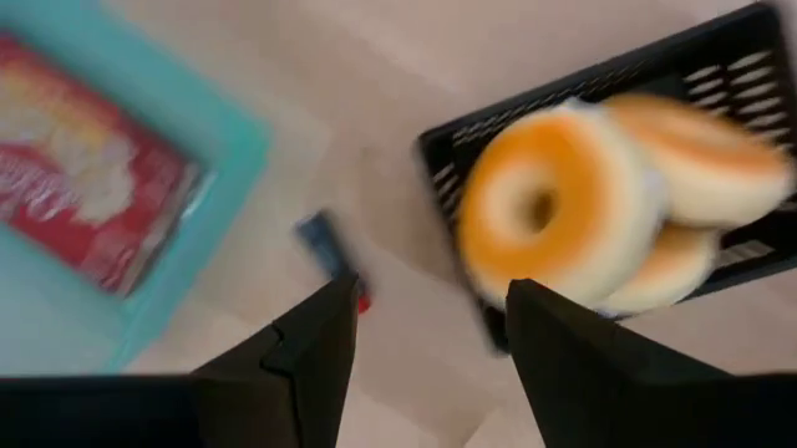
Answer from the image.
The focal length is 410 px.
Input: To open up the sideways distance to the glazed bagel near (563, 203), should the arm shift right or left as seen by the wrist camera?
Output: Left
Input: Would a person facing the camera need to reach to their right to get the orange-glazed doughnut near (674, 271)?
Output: No
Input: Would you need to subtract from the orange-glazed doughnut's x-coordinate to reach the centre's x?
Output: Yes
